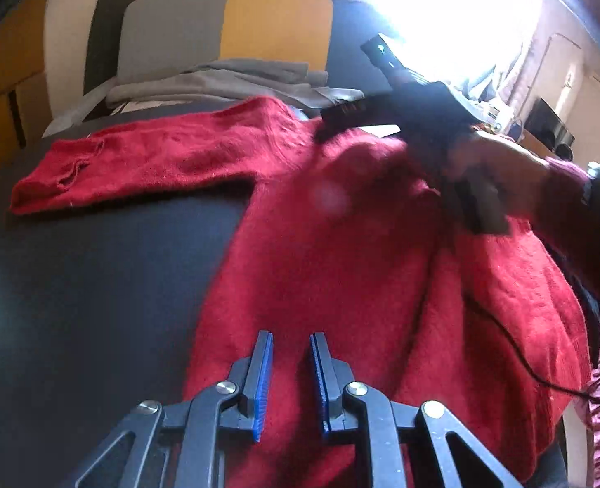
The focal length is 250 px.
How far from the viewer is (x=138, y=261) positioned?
0.148 m

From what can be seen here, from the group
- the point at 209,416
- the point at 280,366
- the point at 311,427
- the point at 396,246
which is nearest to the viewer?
the point at 209,416

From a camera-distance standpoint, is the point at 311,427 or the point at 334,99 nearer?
the point at 311,427

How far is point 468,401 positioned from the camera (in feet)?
0.296

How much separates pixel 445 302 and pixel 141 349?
0.563 ft

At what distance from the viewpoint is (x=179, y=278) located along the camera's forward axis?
0.478 ft

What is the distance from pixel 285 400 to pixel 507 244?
18.8 centimetres

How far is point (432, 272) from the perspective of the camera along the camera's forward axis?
0.443 ft

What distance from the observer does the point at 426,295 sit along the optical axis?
0.126 metres

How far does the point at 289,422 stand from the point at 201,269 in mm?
105

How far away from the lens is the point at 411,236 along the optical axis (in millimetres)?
155

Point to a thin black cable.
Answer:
(515, 346)

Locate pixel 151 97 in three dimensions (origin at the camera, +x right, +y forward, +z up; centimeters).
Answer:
(-38.9, 51.6, 40.8)

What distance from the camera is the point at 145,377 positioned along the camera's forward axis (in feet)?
0.341

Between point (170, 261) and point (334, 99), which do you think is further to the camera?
point (334, 99)

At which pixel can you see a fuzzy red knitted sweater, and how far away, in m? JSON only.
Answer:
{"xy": [336, 252], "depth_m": 0.148}

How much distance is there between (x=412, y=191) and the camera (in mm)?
183

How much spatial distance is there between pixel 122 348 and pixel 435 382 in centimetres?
16.8

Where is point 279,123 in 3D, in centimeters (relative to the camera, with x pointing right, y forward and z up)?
(-2.1, 25.7, 13.3)
